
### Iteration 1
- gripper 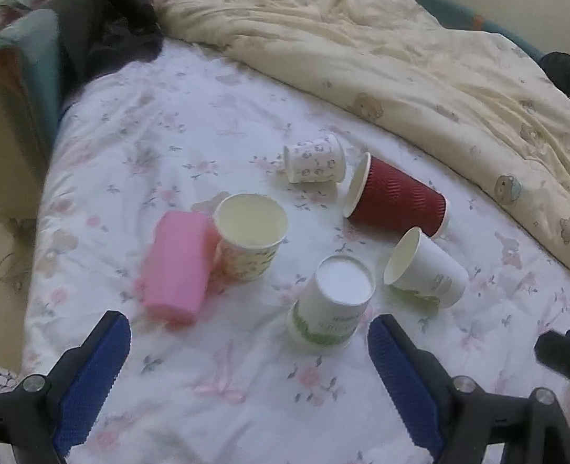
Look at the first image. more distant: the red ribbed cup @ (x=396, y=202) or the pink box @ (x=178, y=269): The red ribbed cup.
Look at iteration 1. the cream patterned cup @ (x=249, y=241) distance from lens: 28.7 cm.

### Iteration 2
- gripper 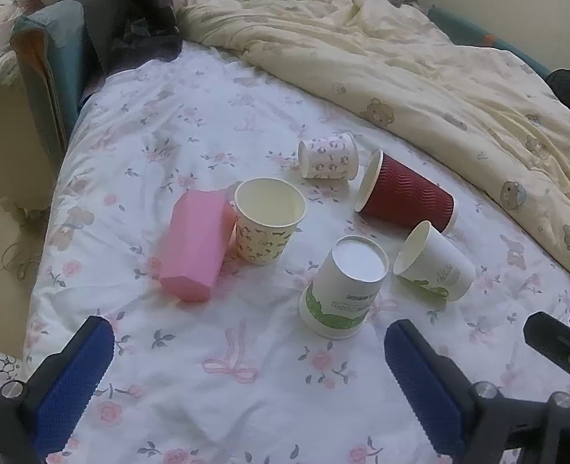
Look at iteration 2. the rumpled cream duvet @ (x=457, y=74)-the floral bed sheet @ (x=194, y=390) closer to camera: The floral bed sheet.
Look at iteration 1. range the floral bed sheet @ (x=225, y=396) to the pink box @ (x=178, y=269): 11.9 cm.
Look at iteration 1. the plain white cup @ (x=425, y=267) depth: 30.8 cm.
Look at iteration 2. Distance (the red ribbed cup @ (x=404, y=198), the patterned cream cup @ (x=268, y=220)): 18.4 cm.
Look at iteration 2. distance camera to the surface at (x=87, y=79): 48.5 cm.
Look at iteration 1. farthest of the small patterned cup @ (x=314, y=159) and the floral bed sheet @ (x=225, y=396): The small patterned cup.
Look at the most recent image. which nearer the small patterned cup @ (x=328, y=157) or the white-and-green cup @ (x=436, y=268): The white-and-green cup.
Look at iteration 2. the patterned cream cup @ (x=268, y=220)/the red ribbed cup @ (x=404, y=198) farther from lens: The red ribbed cup.
